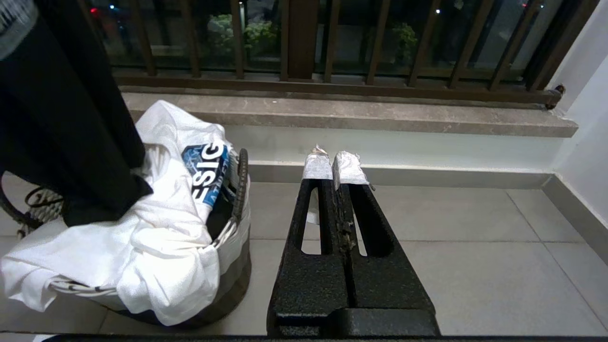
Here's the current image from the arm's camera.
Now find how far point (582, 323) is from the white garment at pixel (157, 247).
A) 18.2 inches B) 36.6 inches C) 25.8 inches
B)
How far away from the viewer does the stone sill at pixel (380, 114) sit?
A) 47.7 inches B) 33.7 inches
B)
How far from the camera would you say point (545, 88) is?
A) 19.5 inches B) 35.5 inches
B)
